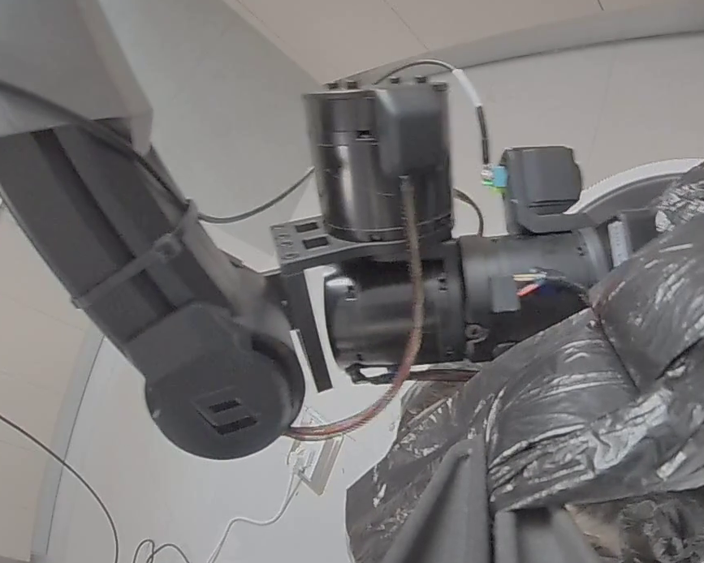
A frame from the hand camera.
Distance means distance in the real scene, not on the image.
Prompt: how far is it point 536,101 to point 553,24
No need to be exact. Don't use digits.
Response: Fifteen centimetres.

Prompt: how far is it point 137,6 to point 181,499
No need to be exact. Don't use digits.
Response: One hundred fifteen centimetres.

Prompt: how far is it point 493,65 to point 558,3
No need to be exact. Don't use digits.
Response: Twenty-eight centimetres.

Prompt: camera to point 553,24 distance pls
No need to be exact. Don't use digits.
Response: Sixty centimetres.

